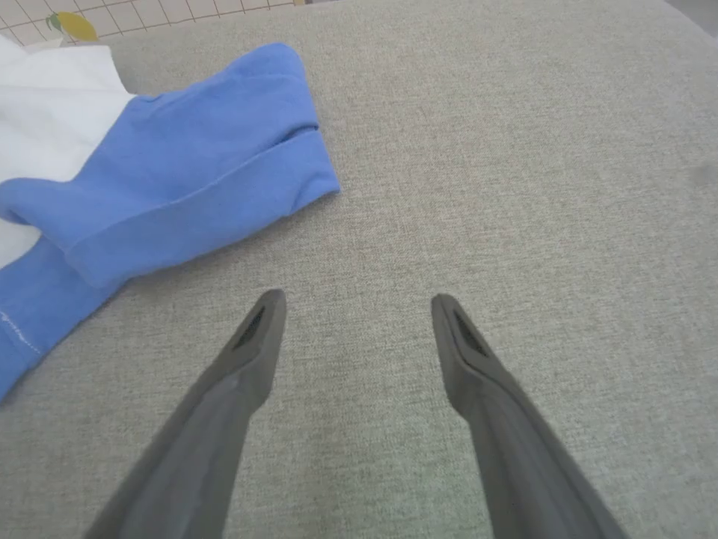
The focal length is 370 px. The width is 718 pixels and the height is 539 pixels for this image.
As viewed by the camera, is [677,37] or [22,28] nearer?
[677,37]

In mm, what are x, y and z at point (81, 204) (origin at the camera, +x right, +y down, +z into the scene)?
(-114, -27, 145)

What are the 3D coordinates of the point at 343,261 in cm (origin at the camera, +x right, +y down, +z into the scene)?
(-0.6, -0.3, 16.1)

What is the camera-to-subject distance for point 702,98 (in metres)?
0.220

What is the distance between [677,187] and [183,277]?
240 mm

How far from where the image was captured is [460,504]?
12.3 centimetres

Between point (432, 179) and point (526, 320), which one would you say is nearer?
point (526, 320)

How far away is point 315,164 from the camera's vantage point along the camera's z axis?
0.157m

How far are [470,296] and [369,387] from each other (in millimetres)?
56

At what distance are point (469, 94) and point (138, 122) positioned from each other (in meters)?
0.178

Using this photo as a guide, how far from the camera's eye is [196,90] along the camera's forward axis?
0.580ft

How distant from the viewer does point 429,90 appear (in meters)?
0.214

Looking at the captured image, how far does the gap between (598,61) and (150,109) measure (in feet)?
0.876

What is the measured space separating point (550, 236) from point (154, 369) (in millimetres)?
177

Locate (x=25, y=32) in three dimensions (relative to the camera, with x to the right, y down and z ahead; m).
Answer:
(-0.643, -0.457, 0.654)

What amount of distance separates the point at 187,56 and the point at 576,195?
25.6cm

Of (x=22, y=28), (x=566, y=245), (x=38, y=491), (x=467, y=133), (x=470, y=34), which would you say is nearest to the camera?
(x=38, y=491)

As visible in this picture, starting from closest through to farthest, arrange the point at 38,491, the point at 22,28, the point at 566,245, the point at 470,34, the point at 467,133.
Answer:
the point at 38,491
the point at 566,245
the point at 467,133
the point at 470,34
the point at 22,28

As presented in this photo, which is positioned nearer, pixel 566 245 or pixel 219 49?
pixel 566 245

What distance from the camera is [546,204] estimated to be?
177mm

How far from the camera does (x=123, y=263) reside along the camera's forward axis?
0.135 meters

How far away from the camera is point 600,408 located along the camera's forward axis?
13.7 centimetres

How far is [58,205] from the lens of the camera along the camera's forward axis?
0.140m
